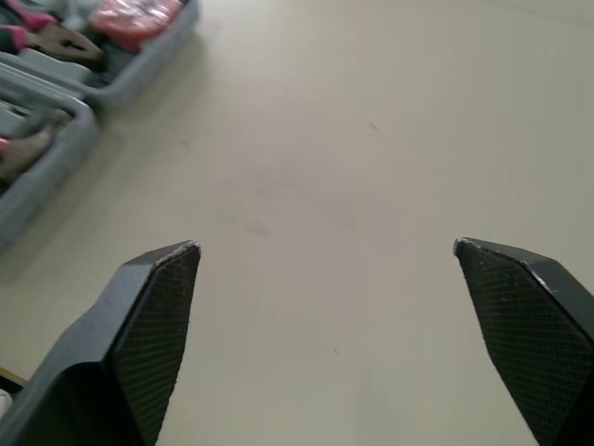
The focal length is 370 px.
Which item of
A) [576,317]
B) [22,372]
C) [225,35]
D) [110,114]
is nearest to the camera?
[576,317]

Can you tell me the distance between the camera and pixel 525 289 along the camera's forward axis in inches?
2.81

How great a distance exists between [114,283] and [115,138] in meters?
0.198

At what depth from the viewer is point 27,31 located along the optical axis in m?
0.262

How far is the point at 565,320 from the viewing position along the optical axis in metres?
0.061

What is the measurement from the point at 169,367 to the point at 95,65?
0.246m

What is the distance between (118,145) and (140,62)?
0.059m

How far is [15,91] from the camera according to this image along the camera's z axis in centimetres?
23.6

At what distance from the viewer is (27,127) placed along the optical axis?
22.8 cm

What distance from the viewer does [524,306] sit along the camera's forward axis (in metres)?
0.072

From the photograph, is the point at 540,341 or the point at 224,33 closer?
the point at 540,341

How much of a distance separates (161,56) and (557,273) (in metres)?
0.268

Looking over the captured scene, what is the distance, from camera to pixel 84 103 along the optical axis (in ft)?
0.769

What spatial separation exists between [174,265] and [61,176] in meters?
0.179

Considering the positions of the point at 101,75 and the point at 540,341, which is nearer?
the point at 540,341

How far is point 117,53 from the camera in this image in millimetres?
259

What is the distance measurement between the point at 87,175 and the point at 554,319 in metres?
0.239

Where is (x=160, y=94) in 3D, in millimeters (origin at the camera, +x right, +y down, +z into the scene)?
(-94, -88, 252)

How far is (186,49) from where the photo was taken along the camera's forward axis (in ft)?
0.888

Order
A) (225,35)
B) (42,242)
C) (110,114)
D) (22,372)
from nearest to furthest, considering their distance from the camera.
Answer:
(22,372)
(42,242)
(110,114)
(225,35)

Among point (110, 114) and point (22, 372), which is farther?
point (110, 114)

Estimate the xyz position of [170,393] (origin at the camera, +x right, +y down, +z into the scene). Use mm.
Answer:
(-26, 35, 76)

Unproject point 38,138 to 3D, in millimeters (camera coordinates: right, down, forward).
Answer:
(-156, -51, 220)
